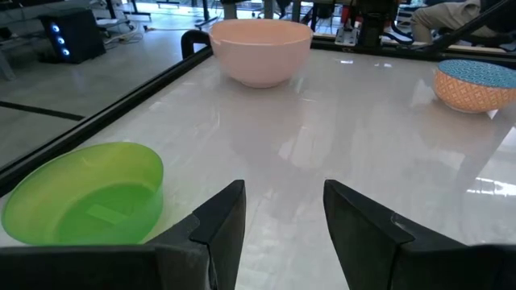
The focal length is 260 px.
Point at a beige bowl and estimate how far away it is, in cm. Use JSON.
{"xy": [260, 47], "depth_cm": 40.6}
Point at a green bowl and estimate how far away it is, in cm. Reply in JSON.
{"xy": [86, 201], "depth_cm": 26.1}
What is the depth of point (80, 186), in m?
0.261
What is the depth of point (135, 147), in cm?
27.3
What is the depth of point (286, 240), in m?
0.235
